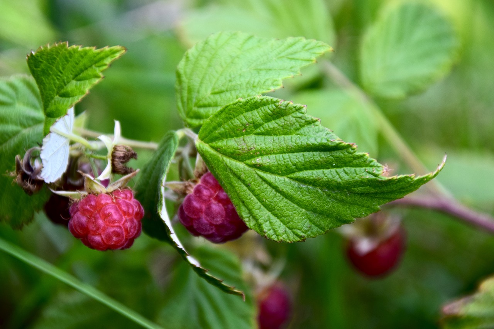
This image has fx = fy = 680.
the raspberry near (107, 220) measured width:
1.6 cm
